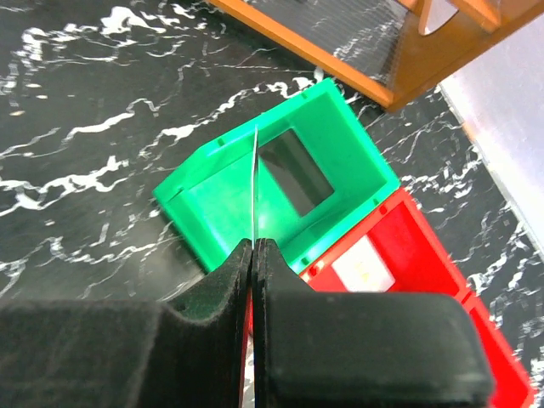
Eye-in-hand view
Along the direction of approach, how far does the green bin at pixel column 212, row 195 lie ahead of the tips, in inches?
Moving straight along its axis, the tool tip reaches the level of the green bin at pixel column 212, row 195 after 5.2 inches.

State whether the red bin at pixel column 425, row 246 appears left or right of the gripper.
Relative to the gripper, the red bin at pixel column 425, row 246 is on the right.

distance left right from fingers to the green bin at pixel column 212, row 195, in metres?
The lateral shift required before the jaws line up with the green bin at pixel column 212, row 195 is 0.047 metres left.

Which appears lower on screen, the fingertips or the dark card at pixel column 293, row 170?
The fingertips are lower in the 2D image.

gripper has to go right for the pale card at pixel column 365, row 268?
yes

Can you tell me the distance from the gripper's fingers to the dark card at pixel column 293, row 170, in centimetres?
The separation between the fingertips and the dark card at pixel column 293, row 170 measures 21.8 centimetres.

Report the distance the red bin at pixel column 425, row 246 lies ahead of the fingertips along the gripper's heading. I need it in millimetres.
Counting only the direction the gripper points, the red bin at pixel column 425, row 246 is ahead of the jaw tips by 86 millimetres.

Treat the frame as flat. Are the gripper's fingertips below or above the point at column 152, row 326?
The gripper's fingertips appear above the point at column 152, row 326 in the frame.

